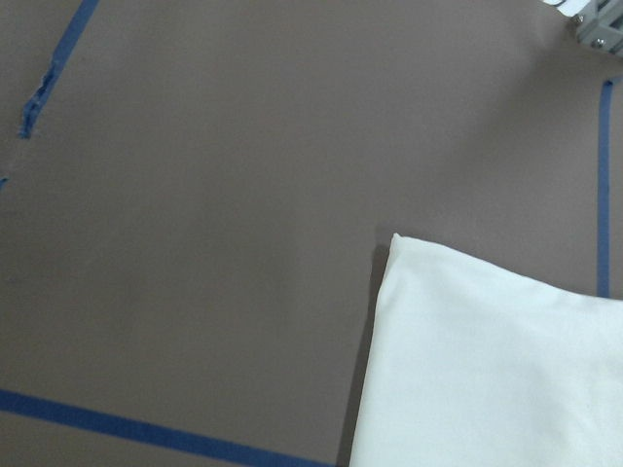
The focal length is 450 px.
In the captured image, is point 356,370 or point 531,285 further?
point 531,285

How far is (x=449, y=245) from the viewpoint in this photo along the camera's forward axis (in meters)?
0.305

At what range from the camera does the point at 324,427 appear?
25.3 cm

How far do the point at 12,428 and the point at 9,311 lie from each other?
59 mm

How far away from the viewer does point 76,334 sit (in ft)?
0.798

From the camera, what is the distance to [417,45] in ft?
1.162

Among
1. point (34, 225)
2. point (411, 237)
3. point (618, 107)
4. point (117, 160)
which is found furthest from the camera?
point (618, 107)

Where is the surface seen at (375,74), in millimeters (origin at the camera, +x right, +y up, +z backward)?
(47, 120, -337)

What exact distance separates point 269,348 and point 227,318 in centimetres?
3.0

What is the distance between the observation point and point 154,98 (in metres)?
0.295

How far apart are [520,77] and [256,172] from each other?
23.3 cm

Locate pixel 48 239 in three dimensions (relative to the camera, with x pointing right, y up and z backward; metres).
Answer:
(-0.149, -0.002, -0.255)

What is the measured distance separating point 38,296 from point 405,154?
245 millimetres

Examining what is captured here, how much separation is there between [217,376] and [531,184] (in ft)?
0.847

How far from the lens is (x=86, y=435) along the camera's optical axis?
0.230 metres

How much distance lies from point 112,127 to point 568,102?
347 millimetres

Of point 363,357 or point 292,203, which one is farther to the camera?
point 292,203

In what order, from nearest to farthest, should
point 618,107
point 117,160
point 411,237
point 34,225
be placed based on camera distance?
1. point 34,225
2. point 117,160
3. point 411,237
4. point 618,107

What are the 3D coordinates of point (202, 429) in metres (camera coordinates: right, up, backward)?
(-0.058, -0.103, -0.241)

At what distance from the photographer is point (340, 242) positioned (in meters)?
0.290

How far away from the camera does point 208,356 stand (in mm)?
253

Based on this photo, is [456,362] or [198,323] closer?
[198,323]

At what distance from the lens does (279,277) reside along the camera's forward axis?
0.274m
